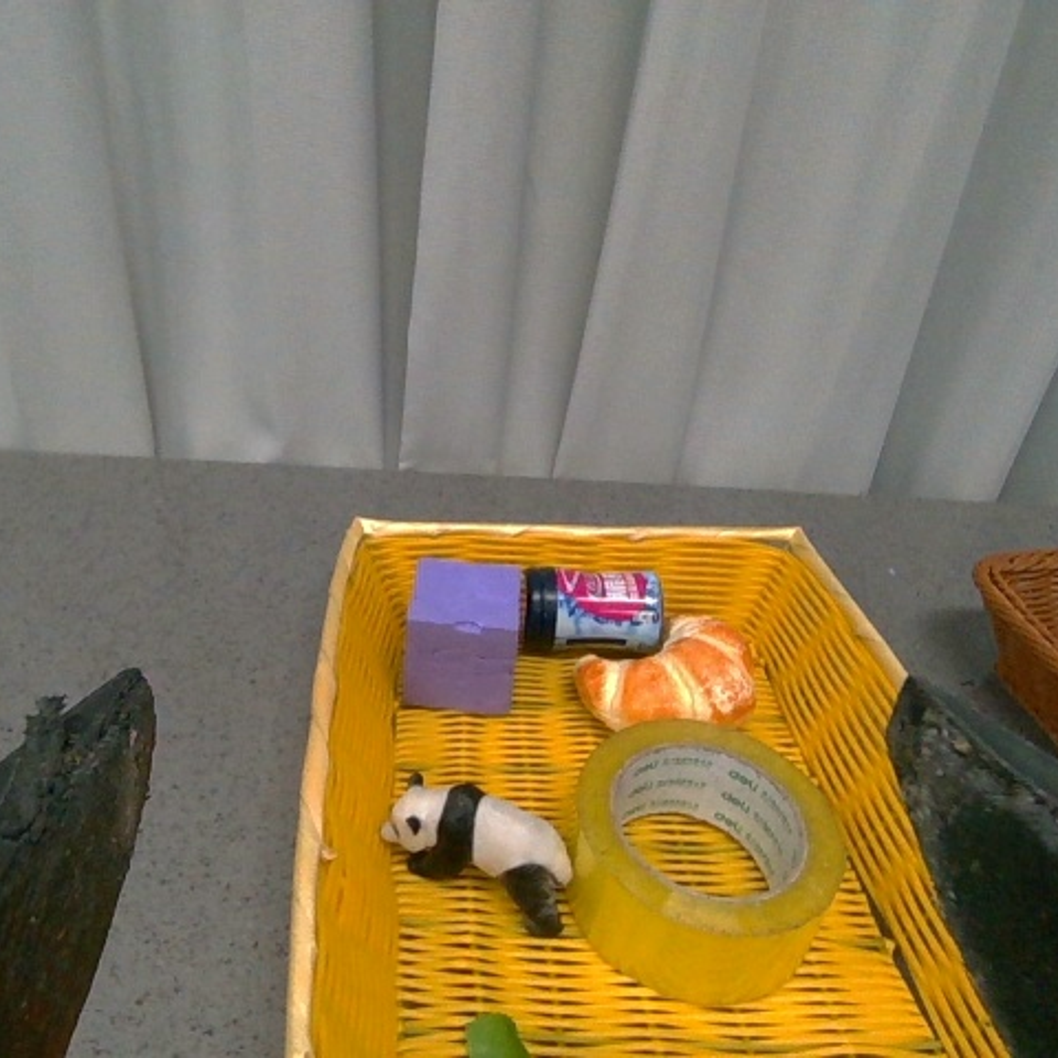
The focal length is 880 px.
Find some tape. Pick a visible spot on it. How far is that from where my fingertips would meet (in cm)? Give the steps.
Where the fingertips would meet: pixel (522, 702), depth ≈ 10.2 cm
Tape: pixel (686, 920), depth ≈ 32.7 cm
Ahead = object depth - fingertip depth = 32.7 - 10.2 = 22.5 cm
Right of the fingertips ≈ 8.4 cm
Down from the fingertips ≈ 12.3 cm
Distance = √(ahead² + right² + down²) = √(22.5² + 8.4² + 12.3²) = 27.0 cm
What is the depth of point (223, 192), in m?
0.605
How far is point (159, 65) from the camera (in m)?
0.572
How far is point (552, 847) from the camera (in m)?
0.365
